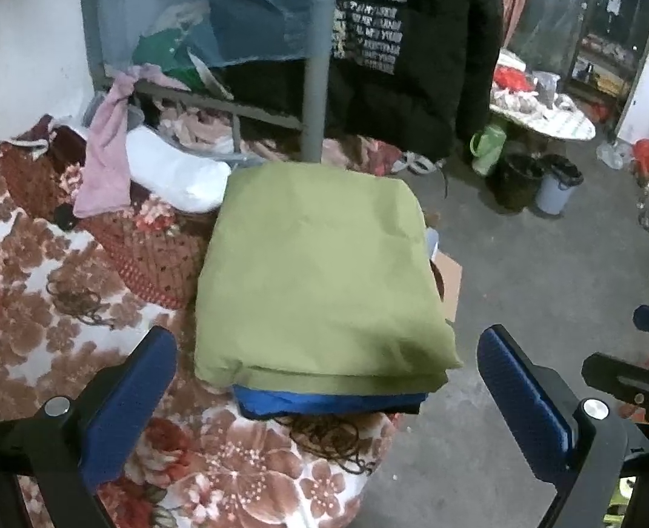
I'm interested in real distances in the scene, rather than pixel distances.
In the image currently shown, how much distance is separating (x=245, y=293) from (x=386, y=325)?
16.7 cm

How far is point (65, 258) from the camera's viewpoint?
2.386 feet

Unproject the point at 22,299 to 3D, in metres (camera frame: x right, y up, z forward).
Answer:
(-0.676, -0.100, 0.632)

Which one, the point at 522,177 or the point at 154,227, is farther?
the point at 522,177

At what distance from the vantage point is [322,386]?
415mm

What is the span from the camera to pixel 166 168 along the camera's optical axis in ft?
2.823

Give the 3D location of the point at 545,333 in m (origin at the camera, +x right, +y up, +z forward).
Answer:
(0.924, -0.313, 1.350)

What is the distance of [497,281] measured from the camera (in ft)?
5.035

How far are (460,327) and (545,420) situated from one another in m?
1.388

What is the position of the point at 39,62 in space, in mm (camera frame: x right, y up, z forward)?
(-892, 593, 770)

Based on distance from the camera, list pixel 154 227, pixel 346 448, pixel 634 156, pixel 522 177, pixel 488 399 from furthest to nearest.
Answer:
pixel 634 156, pixel 522 177, pixel 488 399, pixel 154 227, pixel 346 448

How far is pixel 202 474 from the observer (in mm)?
467

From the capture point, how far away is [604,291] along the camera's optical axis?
1.527 metres

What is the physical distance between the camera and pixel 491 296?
147.6 centimetres

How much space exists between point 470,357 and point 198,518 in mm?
1107

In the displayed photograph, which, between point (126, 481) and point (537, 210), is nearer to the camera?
point (126, 481)

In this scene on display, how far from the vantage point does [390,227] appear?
55.9 centimetres

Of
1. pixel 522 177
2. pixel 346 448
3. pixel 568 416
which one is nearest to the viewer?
pixel 568 416

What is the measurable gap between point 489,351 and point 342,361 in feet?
1.008

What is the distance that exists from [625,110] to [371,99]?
3426mm

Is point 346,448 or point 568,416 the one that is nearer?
point 568,416

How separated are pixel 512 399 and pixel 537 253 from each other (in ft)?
6.192

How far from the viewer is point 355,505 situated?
20.06 inches
